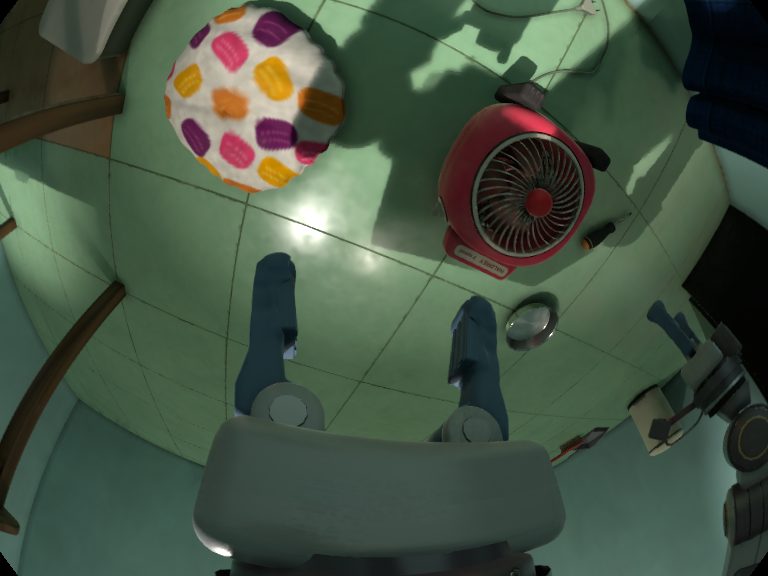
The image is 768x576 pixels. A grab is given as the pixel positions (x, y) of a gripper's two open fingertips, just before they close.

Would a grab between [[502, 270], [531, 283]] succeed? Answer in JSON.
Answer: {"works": false, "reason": "finger_hits_object"}

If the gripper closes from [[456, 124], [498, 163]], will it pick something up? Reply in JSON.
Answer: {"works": true}

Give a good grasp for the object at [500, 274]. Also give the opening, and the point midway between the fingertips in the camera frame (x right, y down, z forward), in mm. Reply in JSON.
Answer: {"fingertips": [[435, 174], [492, 192]], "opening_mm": 86, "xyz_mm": [111, -143, 354]}

